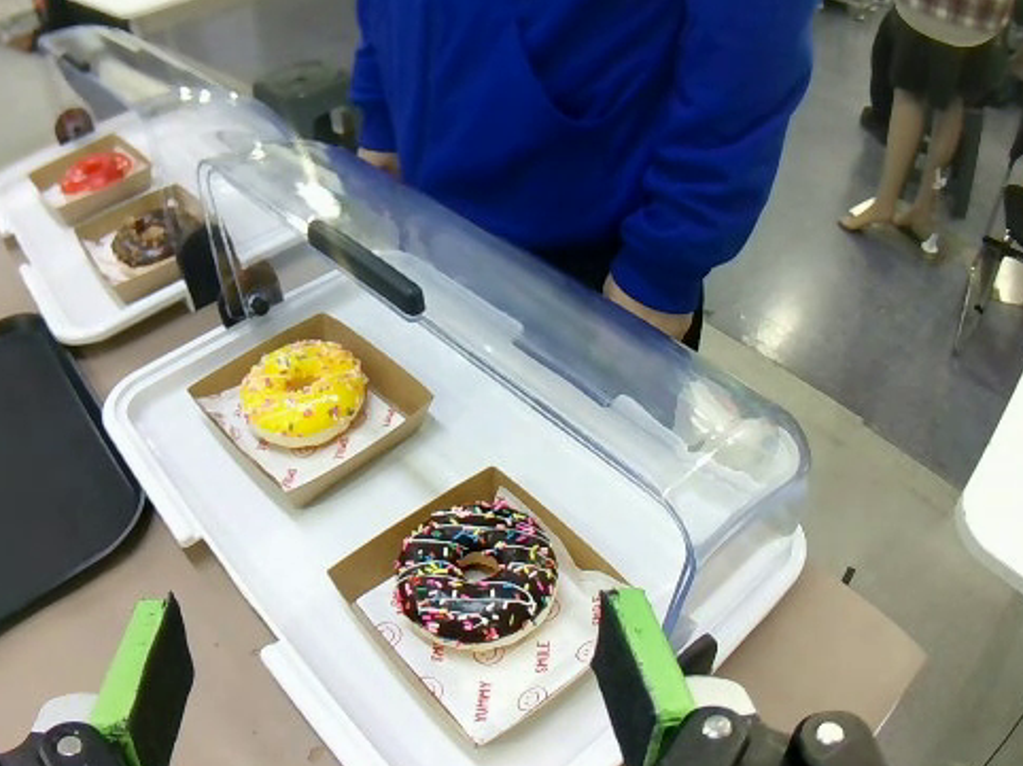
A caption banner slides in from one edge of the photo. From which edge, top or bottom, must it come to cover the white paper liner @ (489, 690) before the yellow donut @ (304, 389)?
bottom
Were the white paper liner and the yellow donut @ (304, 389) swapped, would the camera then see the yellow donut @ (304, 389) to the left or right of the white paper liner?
right
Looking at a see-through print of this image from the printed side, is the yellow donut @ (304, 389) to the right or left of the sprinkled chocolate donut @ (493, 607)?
left
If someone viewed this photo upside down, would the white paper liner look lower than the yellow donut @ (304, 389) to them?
no
